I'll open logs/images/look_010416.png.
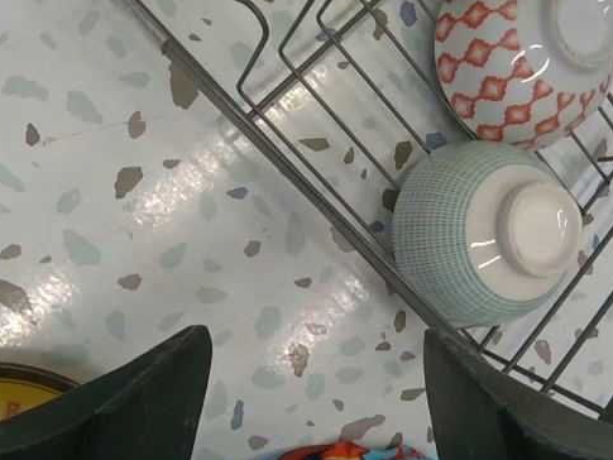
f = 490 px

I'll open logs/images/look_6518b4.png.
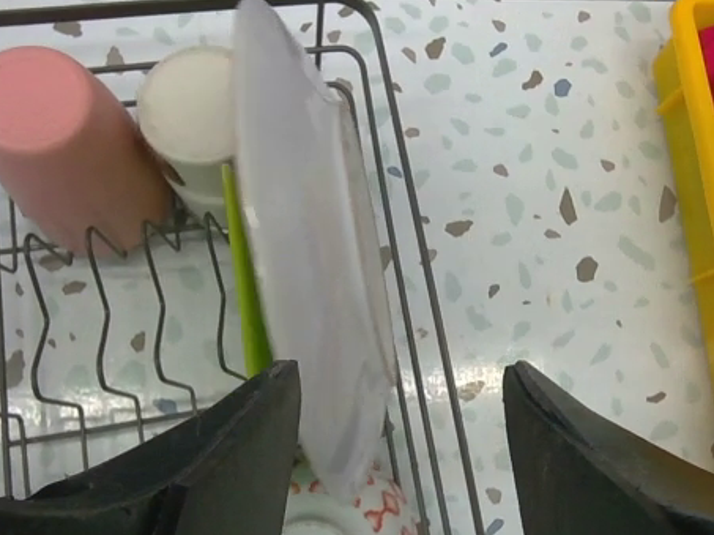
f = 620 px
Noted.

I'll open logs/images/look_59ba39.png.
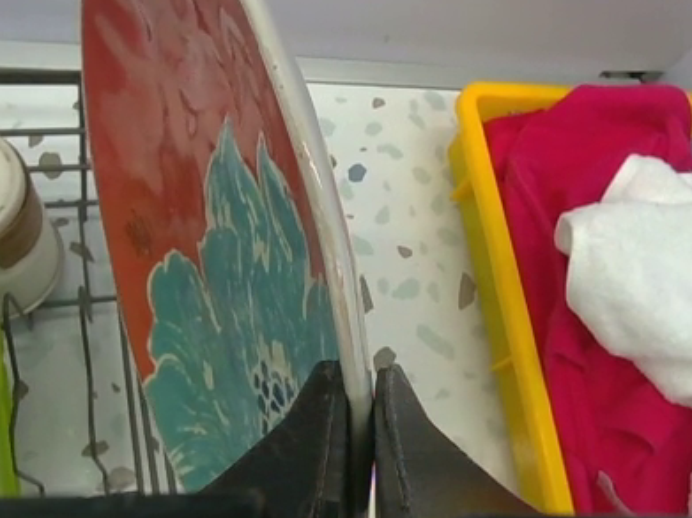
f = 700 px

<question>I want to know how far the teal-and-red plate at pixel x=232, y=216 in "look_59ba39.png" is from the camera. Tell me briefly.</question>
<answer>Somewhere near 17.9 centimetres.</answer>
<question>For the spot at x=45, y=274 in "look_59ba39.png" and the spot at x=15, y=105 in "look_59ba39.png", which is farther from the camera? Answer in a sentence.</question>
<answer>The spot at x=15, y=105 in "look_59ba39.png" is deeper.</answer>
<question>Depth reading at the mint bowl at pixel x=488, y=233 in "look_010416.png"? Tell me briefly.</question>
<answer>Somewhere near 24.0 centimetres.</answer>
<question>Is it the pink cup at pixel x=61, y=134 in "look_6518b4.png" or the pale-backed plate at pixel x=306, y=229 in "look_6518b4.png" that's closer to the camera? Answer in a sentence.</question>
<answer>The pale-backed plate sits closer.</answer>
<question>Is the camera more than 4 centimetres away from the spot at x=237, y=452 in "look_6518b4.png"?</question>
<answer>Yes.</answer>
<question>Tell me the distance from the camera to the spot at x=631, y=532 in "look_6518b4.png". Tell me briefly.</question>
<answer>Close to 6.3 centimetres.</answer>
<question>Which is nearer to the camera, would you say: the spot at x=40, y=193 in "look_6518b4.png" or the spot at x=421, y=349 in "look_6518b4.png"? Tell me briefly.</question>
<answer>the spot at x=40, y=193 in "look_6518b4.png"</answer>
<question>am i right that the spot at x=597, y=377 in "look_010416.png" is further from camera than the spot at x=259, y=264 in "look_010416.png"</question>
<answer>Yes.</answer>
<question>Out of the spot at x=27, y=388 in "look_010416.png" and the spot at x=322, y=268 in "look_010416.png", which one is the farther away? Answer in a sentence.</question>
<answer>I think the spot at x=322, y=268 in "look_010416.png".</answer>
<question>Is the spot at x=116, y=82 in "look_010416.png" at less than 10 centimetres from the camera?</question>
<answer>No.</answer>
